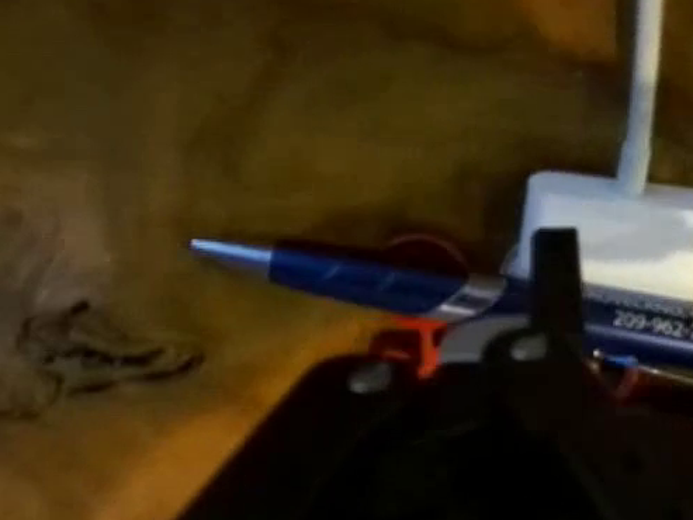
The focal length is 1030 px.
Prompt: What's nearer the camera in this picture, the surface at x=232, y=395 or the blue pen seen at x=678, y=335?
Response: The blue pen seen at x=678, y=335.

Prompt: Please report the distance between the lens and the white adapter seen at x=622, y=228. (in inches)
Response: About 6.9 in.

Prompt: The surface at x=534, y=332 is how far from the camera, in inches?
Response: About 4.9 in.

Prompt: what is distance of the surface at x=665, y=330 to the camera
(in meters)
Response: About 0.172 m.

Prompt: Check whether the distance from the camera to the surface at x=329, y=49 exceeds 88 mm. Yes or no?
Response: Yes.

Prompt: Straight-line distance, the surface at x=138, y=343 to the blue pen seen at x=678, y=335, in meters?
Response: About 0.100 m.

